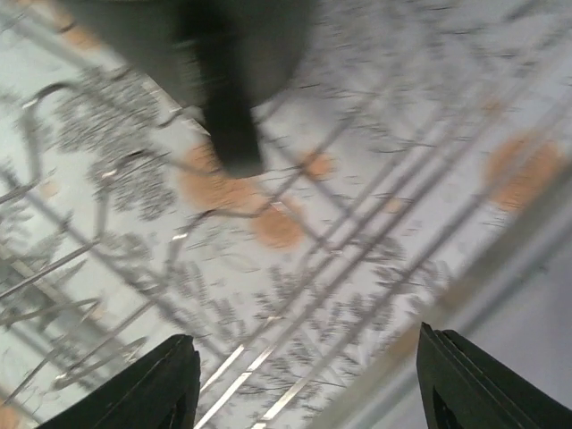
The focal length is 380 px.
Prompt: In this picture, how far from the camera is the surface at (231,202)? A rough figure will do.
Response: approx. 21 centimeters

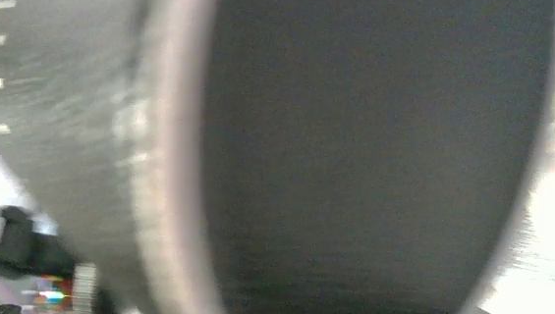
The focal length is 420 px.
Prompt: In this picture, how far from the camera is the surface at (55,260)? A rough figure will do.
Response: approx. 58 centimeters

